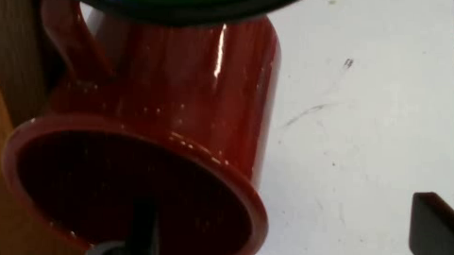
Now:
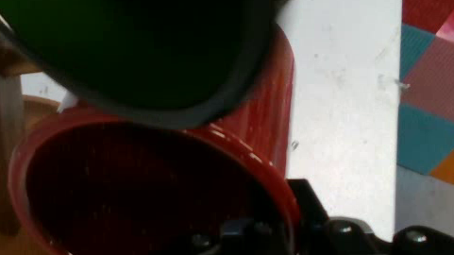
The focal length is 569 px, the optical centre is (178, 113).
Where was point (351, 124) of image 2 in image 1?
[405, 36]
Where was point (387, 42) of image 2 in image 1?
out of view
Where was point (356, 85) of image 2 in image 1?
out of view
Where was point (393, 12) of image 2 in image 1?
out of view
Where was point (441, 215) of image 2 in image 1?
out of view
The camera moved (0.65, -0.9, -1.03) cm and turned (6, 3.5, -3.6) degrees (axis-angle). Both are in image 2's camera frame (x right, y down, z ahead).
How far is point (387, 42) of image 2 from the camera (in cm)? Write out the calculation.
Same point in image 1: out of view, so can't triangulate
Depth by eye ≈ 44.9 cm
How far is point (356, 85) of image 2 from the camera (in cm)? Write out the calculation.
Same point in image 1: out of view, so can't triangulate
Depth by eye ≈ 41.6 cm
